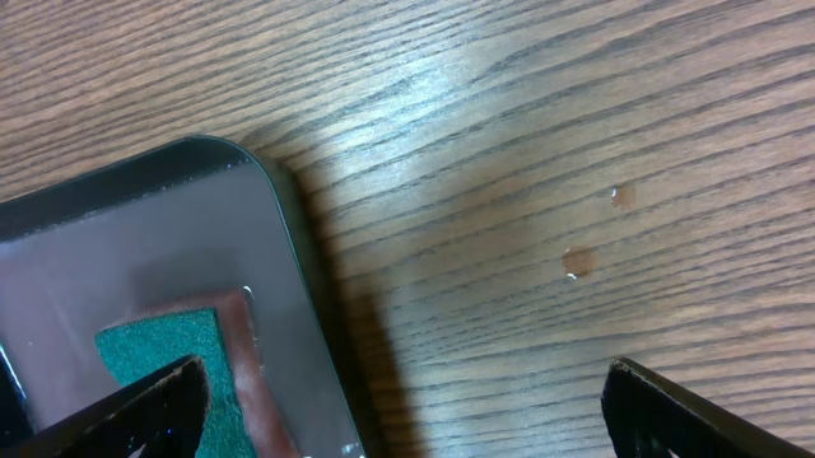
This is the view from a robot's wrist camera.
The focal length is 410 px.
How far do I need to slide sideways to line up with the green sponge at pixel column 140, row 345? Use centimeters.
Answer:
11.4 cm left
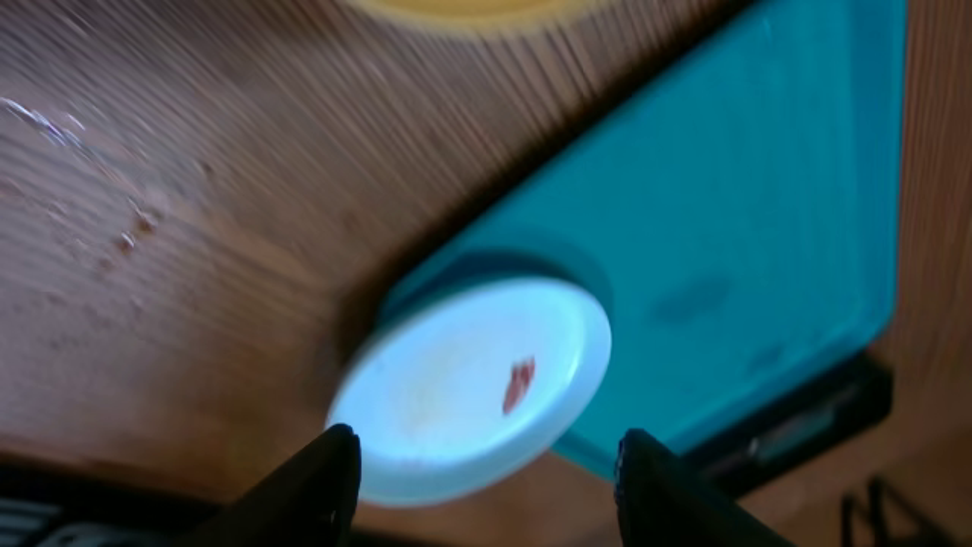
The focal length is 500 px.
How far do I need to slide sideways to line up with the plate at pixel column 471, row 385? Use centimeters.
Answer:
1.1 cm left
